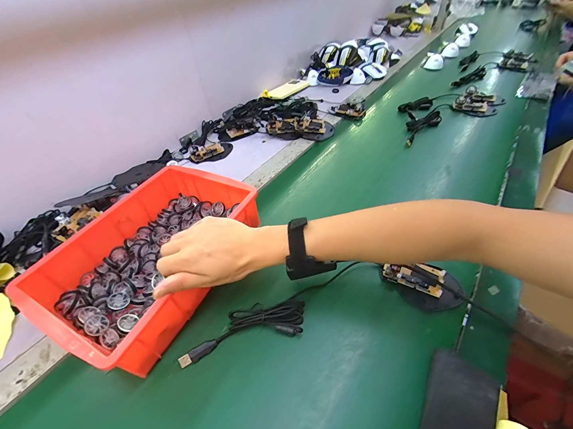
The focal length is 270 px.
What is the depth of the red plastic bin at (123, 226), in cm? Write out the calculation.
Edge pixels: (203, 171), (66, 352)
True span ≈ 34.6 cm
Span in pixels = √((203 - 66)² + (352 - 171)²) = 227 px
Distance = focal length · true span / span in pixels = 270 · 34.6 / 227 = 41.2 cm
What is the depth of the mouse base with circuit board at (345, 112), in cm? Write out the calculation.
Edge pixels: (330, 109), (366, 112)
True span ≈ 10.3 cm
Span in pixels = √((366 - 330)² + (112 - 109)²) = 36 px
Distance = focal length · true span / span in pixels = 270 · 10.3 / 36 = 77.2 cm
